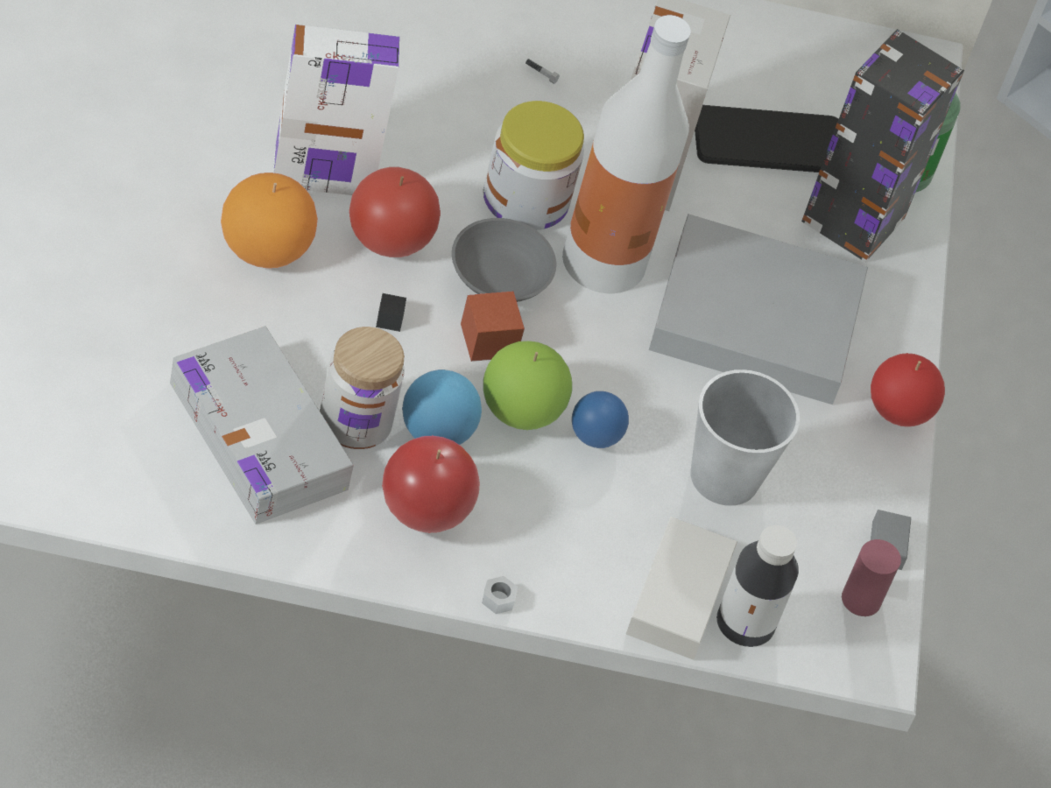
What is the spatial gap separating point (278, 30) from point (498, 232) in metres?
0.306

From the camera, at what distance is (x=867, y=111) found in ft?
9.367

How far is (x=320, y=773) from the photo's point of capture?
3547mm

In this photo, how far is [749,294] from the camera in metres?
2.885

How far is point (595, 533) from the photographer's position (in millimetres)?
2742

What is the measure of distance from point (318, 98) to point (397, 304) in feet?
0.621

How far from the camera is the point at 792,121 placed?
3.056 metres

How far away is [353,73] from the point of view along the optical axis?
279.5 centimetres

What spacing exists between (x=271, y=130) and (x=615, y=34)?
359mm

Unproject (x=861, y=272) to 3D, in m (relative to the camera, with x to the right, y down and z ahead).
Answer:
(0.299, -0.108, 2.923)

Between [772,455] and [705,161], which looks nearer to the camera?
[772,455]

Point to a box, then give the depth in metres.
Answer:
(261,424), 2.706 metres

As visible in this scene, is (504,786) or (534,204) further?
(504,786)

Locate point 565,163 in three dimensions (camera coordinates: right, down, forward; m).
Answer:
(0.035, -0.202, 2.866)

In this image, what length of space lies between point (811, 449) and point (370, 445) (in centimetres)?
38.7

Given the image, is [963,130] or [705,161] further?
[963,130]

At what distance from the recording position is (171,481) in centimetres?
270.2

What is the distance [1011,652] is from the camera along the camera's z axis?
12.465 feet

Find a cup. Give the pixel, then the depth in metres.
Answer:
(740, 434), 2.801 metres
